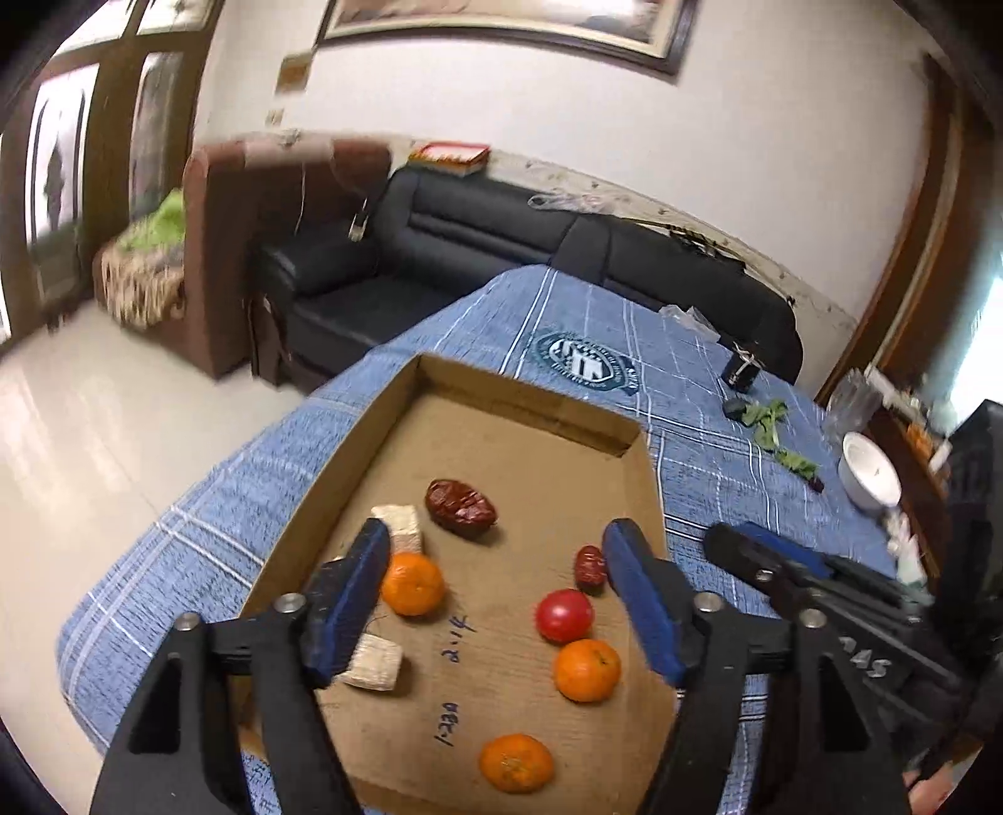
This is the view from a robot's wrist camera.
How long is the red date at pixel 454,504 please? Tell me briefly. Somewhere around 4.3 cm.
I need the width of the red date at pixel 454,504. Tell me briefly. 2.9 cm, roughly.
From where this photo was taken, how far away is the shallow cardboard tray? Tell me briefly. 30.4 cm.
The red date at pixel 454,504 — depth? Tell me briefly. About 21.7 cm from the camera.
